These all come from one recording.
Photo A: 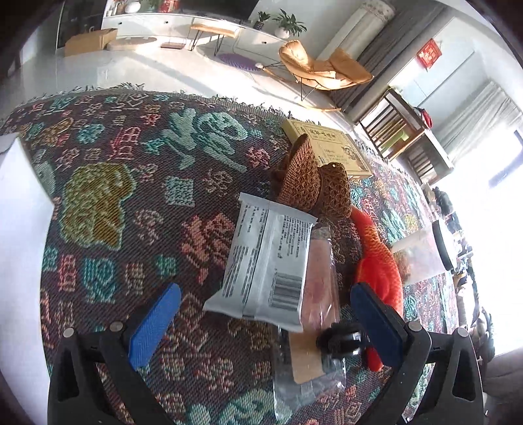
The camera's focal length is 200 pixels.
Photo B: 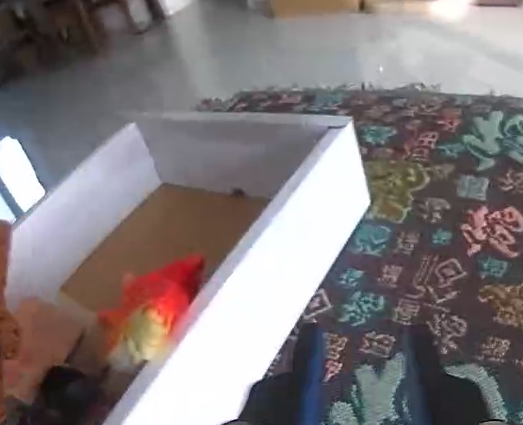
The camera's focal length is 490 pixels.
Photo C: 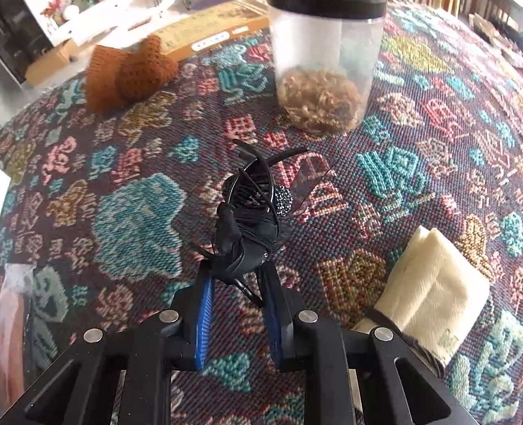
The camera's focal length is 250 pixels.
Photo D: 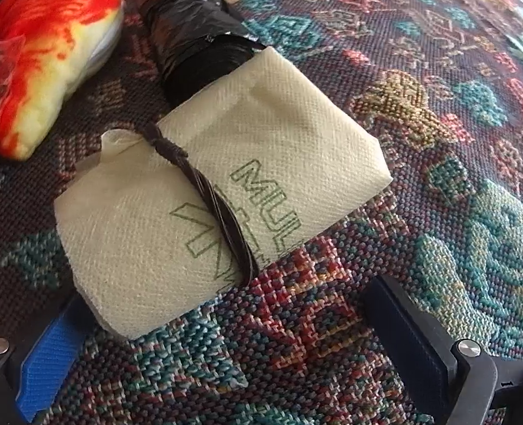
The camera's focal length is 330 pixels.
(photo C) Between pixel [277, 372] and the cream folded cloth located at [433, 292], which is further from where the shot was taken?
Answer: Pixel [277, 372].
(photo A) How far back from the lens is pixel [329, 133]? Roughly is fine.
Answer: 369 mm.
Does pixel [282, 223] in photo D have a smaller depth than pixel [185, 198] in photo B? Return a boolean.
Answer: True
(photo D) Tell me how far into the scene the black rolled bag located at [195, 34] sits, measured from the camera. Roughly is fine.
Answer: 126 mm.
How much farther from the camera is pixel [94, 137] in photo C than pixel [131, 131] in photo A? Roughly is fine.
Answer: 45 mm.
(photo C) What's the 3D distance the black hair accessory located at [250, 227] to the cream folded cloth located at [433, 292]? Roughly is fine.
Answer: 106 mm.
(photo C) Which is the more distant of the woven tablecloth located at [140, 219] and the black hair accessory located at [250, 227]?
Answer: The woven tablecloth.
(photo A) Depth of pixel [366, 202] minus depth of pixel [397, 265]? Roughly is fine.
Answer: 78 mm.
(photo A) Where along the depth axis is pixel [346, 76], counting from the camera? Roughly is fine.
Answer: 1479 mm.
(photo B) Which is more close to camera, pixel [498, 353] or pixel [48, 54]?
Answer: Pixel [498, 353].
